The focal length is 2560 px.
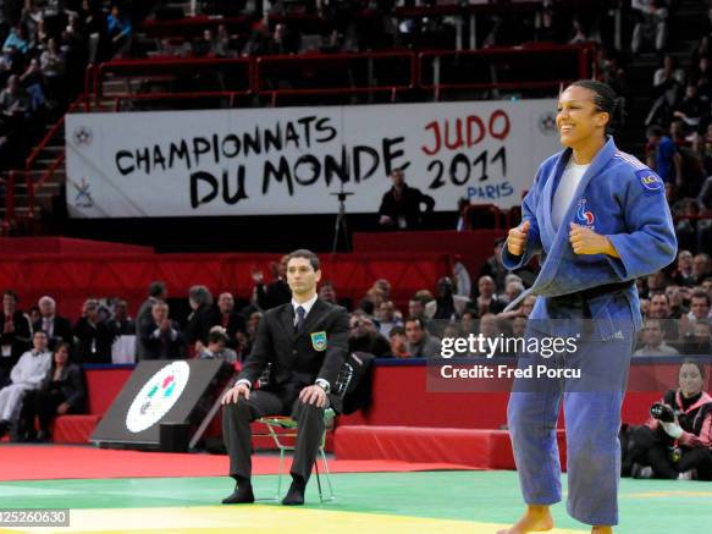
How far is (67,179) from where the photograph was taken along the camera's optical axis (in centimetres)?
4091

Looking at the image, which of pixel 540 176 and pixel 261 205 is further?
pixel 261 205

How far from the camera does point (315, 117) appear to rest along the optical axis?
39801 mm

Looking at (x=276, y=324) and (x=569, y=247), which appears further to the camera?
(x=276, y=324)

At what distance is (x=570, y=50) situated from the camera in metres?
38.8

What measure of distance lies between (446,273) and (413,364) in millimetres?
7401

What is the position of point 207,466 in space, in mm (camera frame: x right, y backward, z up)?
(-1305, -22441, -1743)

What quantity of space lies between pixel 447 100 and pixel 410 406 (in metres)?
15.1

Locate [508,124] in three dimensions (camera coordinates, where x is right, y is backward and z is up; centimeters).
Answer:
(227, -3817, 213)

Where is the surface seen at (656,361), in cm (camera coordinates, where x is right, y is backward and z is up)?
(259, -2208, -81)

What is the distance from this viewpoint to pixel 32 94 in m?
45.2

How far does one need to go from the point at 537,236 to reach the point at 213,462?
42.8ft

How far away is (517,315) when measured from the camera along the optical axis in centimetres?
1948

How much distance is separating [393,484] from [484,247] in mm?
16152

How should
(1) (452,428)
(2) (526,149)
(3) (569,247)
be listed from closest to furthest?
1. (3) (569,247)
2. (1) (452,428)
3. (2) (526,149)

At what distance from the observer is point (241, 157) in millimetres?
40274

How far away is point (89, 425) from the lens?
2975 centimetres

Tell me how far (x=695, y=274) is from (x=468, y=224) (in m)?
8.06

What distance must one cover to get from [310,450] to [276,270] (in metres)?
16.9

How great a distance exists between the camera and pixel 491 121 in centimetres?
3838

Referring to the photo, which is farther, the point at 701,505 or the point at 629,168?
the point at 701,505

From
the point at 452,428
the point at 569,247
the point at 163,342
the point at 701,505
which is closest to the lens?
the point at 569,247

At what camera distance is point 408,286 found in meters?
34.1
